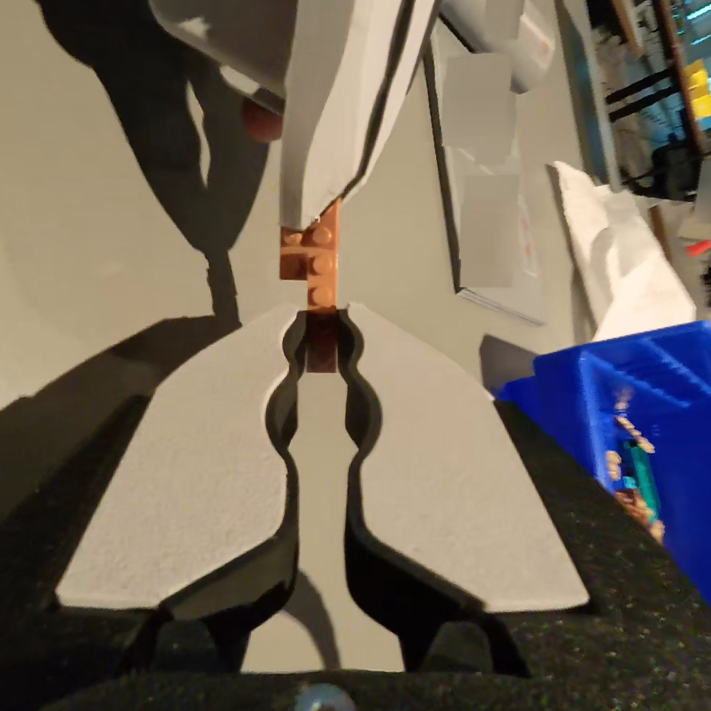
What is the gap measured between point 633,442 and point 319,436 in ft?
1.230

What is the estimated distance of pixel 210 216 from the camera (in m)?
0.165

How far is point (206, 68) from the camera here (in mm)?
176

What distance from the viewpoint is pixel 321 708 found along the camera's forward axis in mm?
52

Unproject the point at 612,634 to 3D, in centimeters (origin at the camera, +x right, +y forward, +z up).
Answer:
(2.9, 6.3, -3.1)

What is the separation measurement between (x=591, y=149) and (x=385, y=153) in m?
0.495

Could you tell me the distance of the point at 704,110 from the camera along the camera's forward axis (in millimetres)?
4251

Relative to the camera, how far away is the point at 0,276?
0.372 ft

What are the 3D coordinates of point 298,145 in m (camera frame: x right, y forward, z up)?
(-0.014, 0.123, 0.049)

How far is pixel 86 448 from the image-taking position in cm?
8.2

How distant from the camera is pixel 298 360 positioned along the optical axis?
0.126m

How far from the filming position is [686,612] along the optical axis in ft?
0.217

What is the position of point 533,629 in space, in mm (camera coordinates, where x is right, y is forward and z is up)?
(20, 63, -31)

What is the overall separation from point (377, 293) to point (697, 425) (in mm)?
380

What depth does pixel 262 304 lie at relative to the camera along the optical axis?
0.176m
